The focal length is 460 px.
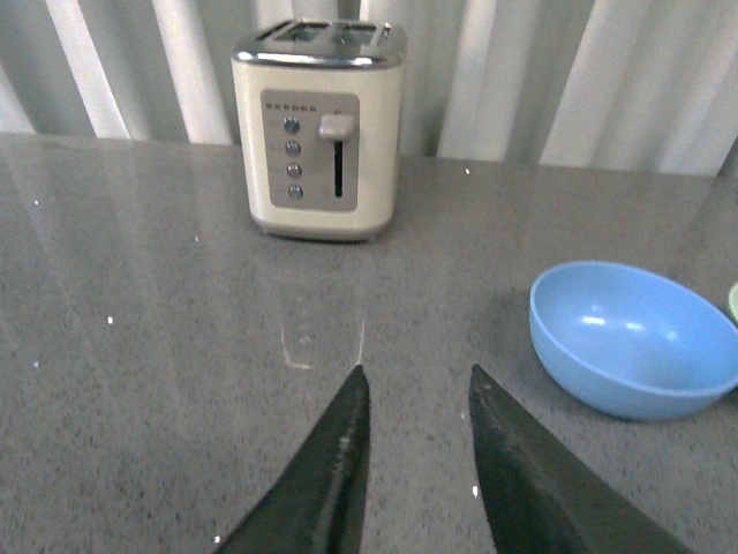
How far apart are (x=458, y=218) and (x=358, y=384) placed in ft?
1.637

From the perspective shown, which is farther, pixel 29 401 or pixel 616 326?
pixel 616 326

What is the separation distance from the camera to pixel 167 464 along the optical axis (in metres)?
0.275

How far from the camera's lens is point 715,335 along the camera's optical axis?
12.37 inches

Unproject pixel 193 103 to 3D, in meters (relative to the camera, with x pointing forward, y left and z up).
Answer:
(0.687, 0.263, 0.271)

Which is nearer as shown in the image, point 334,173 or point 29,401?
point 29,401

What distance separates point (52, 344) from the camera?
35.9 cm

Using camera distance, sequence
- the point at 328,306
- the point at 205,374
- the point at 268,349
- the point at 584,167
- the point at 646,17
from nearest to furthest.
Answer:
the point at 205,374
the point at 268,349
the point at 328,306
the point at 646,17
the point at 584,167

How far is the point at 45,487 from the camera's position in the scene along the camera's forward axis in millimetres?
260

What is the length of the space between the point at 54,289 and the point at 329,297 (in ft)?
0.831

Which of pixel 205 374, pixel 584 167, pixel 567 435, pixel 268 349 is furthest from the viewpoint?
pixel 584 167

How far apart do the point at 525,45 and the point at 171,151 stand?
55.1cm

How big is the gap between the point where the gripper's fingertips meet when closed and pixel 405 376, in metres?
0.246

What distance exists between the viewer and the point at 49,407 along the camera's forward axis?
0.306 metres

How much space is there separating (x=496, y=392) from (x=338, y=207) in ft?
1.220

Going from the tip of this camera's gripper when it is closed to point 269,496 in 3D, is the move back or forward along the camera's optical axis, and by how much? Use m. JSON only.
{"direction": "back", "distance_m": 0.038}

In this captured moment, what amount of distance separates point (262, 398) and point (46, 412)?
5.58 inches

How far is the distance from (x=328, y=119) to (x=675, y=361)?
33.2 centimetres

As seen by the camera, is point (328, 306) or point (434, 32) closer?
point (328, 306)

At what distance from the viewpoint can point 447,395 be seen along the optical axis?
32.8 cm

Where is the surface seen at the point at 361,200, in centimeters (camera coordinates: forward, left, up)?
(43.8, 0.7, 7.9)

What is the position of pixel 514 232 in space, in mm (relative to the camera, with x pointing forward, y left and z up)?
(541, -172, 60)

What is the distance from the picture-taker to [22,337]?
0.364 metres

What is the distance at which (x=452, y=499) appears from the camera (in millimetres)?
263

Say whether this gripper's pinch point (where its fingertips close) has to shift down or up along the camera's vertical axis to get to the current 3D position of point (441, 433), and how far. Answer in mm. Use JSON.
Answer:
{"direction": "down", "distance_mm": 76}

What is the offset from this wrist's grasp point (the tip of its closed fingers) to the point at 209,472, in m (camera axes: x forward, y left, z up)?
(0.170, 0.103, -0.091)

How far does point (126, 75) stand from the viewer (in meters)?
0.682
